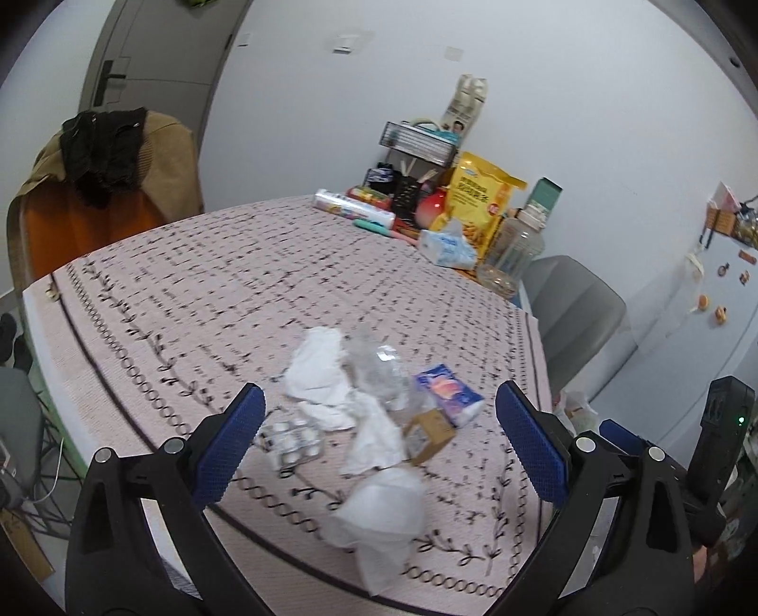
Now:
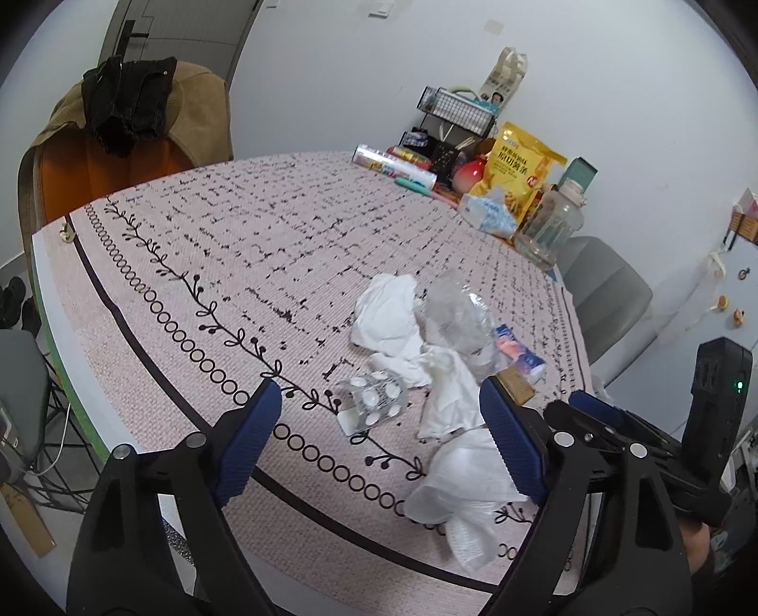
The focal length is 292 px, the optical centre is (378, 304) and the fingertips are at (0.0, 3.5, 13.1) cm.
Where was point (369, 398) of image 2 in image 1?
[288, 441]
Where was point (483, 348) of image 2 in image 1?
[399, 396]
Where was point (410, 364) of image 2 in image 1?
[333, 410]
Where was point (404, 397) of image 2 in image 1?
[324, 439]
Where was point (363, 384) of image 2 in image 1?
[283, 429]
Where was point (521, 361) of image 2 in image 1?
[455, 400]
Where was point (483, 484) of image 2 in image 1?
[386, 518]
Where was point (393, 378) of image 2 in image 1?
[311, 424]
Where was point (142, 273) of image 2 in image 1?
[115, 332]
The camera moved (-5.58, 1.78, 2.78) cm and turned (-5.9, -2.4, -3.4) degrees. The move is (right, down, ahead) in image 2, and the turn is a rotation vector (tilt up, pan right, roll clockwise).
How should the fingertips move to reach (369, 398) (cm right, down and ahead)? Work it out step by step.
Match in image 1: (288, 441)
Lens distortion: too large to triangulate
Depth ≈ 16.6 cm
Right of the camera ≈ -0.6 cm
Down from the camera ≈ 5.6 cm
Offset = (right, down, depth) − fingertips = (-0.6, 5.6, 16.6) − (0.0, 3.5, 13.1) = (-0.6, 2.1, 3.5) cm
If I closed now, would that point be between the fingertips? no
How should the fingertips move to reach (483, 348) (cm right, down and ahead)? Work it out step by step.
Match in image 1: (399, 396)
Lens distortion: too large to triangulate
Depth ≈ 20.2 cm
Right of the camera ≈ 7.7 cm
Down from the camera ≈ 3.3 cm
Offset = (right, down, depth) − fingertips = (7.7, 3.3, 20.2) − (0.0, 3.5, 13.1) = (7.7, -0.2, 7.1) cm
If I closed now, would that point be between the fingertips? no
